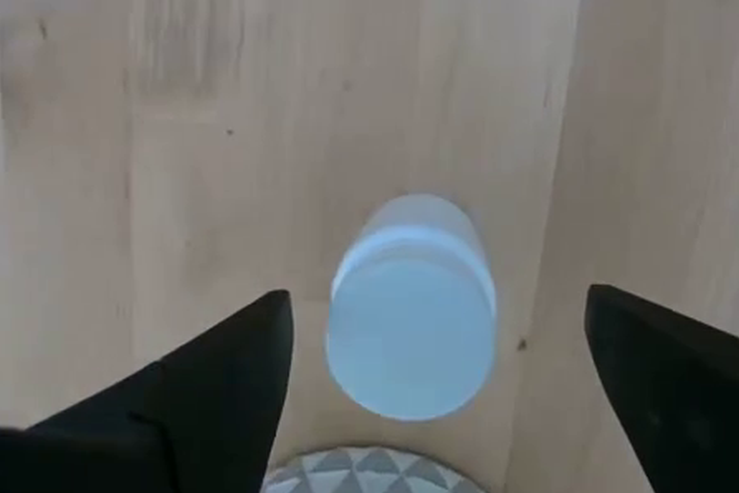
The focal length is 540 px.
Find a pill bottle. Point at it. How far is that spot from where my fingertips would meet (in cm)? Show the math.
Where the fingertips would meet: pixel (435, 304), depth ≈ 11.0 cm
Pill bottle: pixel (412, 305), depth ≈ 11.1 cm
Forward = object depth − fingertip depth = 11.1 − 11.0 = 0.1 cm
Right of the fingertips ≈ -0.5 cm
Down from the fingertips ≈ 0.0 cm
Straight-line distance = √(forward² + right² + down²) = √(0.1² + (-0.5)² + 0.0²) = 0.5 cm
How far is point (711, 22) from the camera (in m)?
0.158
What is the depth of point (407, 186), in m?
0.174
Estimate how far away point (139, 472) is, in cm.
5.4
